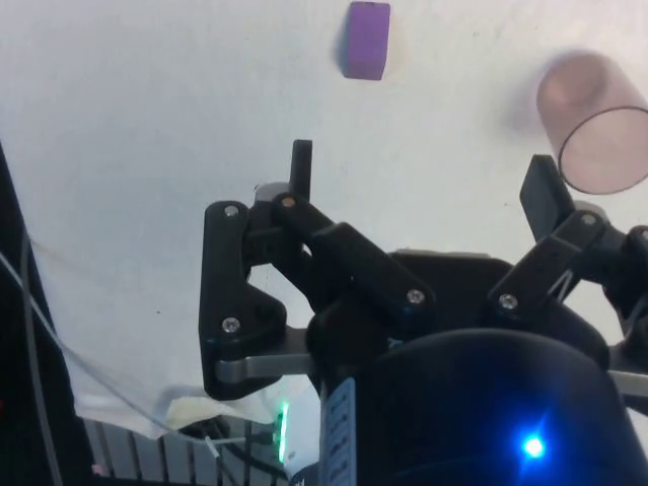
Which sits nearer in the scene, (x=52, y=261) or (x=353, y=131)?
(x=353, y=131)

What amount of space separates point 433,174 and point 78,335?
42.7 cm

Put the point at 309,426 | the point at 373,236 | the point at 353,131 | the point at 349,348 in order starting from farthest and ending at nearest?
the point at 309,426 > the point at 373,236 > the point at 353,131 > the point at 349,348

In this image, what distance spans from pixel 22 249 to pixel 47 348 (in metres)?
0.147

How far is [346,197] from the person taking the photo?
21.90 inches

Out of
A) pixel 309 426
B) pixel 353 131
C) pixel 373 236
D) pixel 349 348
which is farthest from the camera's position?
pixel 309 426

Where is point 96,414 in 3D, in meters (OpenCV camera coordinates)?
(-0.286, 0.216, 0.781)

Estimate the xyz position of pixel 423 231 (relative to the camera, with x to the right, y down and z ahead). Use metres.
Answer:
(0.093, -0.010, 0.577)

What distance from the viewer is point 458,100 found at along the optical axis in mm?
495

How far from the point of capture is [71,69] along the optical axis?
488mm

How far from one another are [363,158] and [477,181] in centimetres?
10.2

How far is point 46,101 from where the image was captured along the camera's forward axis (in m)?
0.506

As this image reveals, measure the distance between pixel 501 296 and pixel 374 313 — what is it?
1.13 inches

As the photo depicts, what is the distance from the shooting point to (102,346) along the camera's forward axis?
0.697 metres

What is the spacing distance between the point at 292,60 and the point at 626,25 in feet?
0.806

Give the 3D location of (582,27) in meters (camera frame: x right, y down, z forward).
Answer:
(0.189, -0.157, 0.456)

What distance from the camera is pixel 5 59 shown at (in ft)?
1.585

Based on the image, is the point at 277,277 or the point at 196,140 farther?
the point at 277,277

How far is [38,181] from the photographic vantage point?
1.821 feet

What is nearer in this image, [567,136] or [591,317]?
[567,136]

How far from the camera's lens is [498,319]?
0.133m

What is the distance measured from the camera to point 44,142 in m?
0.530

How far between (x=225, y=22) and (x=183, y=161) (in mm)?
130
